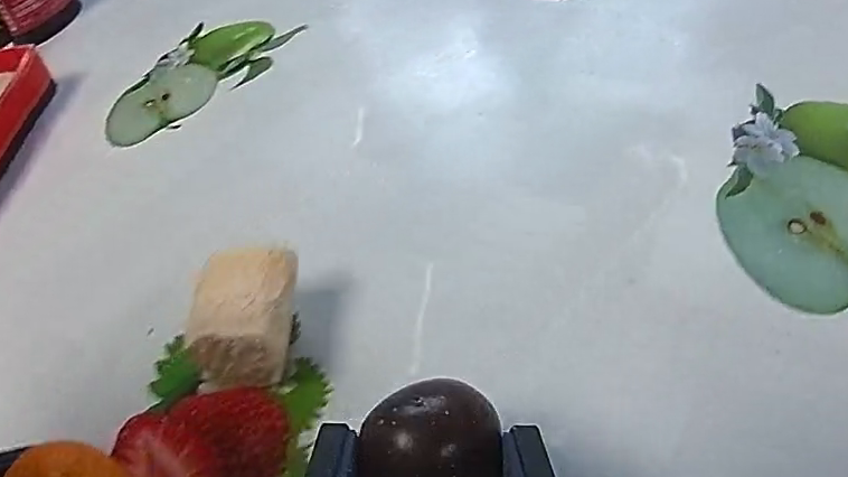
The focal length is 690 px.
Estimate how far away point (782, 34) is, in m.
0.23
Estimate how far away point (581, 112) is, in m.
0.22
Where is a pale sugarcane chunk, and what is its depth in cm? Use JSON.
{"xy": [241, 318], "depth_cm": 16.3}
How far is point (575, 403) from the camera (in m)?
0.16
